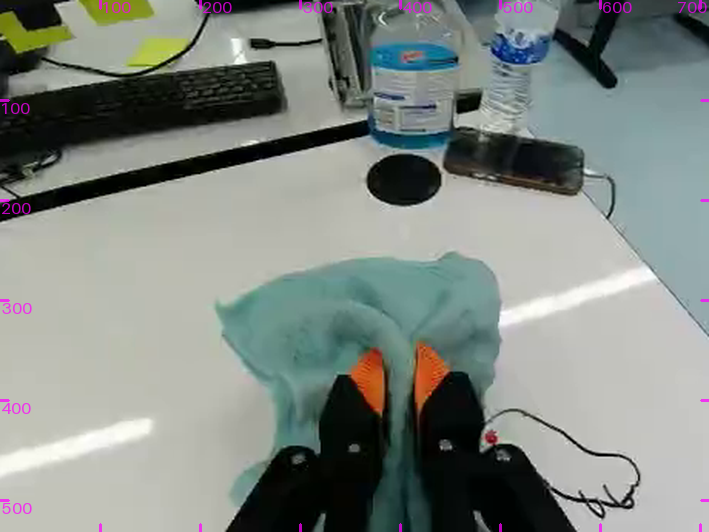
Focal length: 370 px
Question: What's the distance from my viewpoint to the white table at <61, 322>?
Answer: I'd say 342 mm.

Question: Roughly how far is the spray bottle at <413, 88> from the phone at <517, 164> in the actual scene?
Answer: 148 mm

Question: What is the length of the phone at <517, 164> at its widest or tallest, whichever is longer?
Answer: I'd guess 162 mm.

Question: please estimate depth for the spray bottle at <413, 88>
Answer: 406 mm, roughly.

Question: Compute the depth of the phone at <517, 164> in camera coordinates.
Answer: It's roughly 441 mm from the lens.

